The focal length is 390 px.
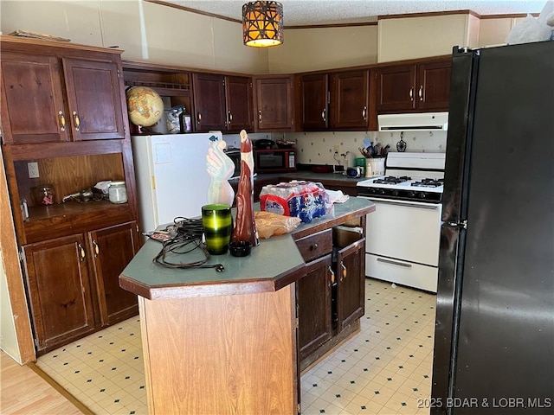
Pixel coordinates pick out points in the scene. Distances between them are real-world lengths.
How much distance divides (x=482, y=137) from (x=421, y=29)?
2.95m

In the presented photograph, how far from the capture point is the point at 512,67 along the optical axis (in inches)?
46.8

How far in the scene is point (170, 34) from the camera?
382cm

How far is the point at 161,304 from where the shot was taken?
1514 millimetres

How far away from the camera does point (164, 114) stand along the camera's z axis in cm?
357

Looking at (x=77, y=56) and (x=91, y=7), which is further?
(x=91, y=7)

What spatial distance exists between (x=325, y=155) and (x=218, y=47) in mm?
1733

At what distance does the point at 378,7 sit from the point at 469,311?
3166 mm

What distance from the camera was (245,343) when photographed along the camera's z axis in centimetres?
160

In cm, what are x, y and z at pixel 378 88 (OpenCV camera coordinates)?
(101, -119, 391)

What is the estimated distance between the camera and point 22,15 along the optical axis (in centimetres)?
286

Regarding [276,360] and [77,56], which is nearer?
[276,360]

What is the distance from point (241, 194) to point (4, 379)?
209cm

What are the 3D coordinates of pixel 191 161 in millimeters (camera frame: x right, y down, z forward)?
(-720, -391, 3318)

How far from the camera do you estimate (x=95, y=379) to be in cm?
244

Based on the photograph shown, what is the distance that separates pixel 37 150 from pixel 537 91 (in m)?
2.71

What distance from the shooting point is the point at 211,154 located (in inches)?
71.2

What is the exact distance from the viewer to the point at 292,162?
4.76 m

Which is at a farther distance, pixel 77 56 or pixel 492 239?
pixel 77 56

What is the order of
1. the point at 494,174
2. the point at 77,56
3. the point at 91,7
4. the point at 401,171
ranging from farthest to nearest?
the point at 401,171
the point at 91,7
the point at 77,56
the point at 494,174

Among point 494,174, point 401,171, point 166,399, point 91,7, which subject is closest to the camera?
point 494,174

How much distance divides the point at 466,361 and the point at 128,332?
246 centimetres

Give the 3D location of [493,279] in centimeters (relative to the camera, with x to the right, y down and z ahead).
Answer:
(71, 24, 128)
